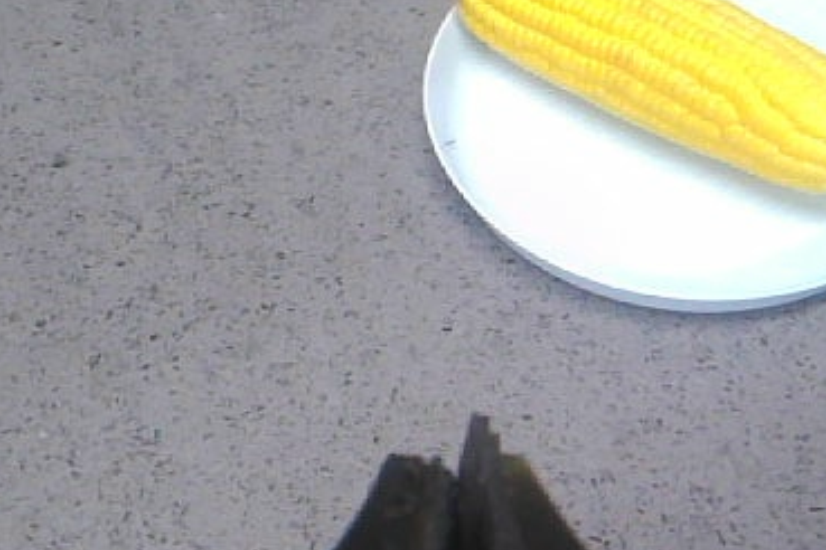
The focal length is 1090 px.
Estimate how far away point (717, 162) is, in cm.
37.5
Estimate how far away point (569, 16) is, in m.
0.365
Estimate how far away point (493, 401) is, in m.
0.329
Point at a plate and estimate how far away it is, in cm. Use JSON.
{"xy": [625, 213], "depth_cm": 36.3}
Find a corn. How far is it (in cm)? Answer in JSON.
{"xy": [589, 16], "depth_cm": 36.2}
